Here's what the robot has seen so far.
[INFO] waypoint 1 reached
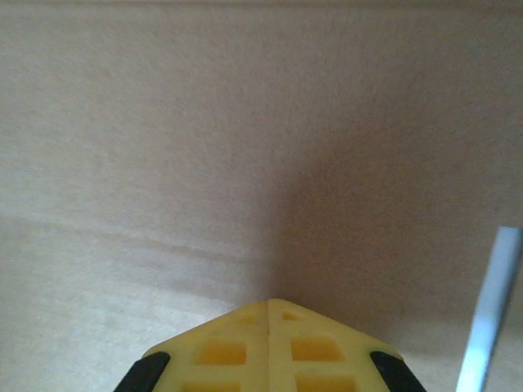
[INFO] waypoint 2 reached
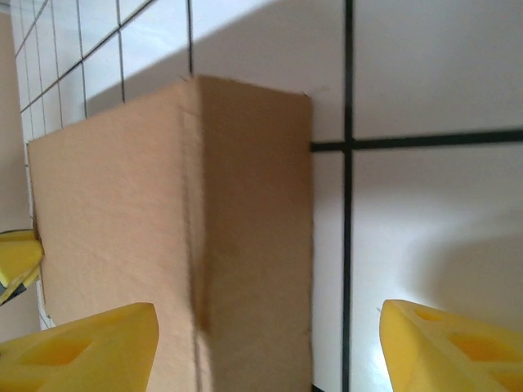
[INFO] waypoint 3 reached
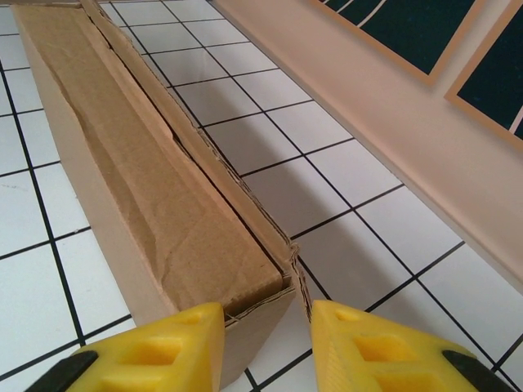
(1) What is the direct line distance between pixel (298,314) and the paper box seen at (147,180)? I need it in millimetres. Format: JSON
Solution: {"estimate_mm": 196}
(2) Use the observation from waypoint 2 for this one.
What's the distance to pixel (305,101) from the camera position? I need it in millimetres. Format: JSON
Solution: {"estimate_mm": 121}
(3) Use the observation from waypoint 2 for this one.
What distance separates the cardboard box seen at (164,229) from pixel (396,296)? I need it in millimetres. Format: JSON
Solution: {"estimate_mm": 80}
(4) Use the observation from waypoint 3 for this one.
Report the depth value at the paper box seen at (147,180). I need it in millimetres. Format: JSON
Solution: {"estimate_mm": 158}
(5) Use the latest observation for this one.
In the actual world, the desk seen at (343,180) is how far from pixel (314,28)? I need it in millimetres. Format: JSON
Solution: {"estimate_mm": 280}
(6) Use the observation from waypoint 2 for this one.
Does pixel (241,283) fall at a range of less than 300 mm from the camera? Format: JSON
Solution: {"estimate": true}
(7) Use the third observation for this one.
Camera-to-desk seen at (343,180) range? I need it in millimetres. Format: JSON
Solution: {"estimate_mm": 415}
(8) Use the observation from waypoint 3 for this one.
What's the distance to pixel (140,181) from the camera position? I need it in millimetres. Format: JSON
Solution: {"estimate_mm": 157}
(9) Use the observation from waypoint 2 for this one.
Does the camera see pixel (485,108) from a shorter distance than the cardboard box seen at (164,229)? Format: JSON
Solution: {"estimate": true}
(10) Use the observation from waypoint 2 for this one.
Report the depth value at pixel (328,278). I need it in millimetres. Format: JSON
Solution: {"estimate_mm": 124}
